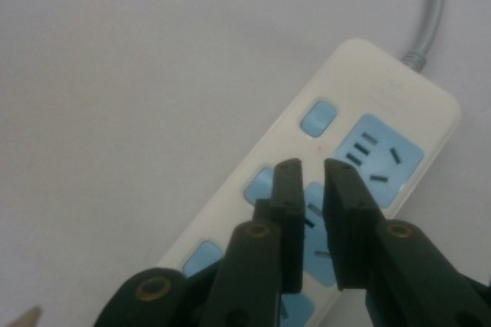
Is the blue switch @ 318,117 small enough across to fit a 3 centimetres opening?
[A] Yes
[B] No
[A] Yes
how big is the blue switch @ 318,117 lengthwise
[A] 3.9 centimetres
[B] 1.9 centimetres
[B] 1.9 centimetres
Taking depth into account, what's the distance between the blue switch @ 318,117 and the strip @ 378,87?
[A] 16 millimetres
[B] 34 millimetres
[B] 34 millimetres
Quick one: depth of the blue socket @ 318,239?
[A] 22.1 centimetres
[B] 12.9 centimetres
[B] 12.9 centimetres
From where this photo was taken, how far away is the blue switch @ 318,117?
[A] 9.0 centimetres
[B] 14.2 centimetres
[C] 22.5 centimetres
[B] 14.2 centimetres
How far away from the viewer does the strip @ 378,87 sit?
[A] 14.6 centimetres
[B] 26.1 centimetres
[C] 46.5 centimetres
[A] 14.6 centimetres
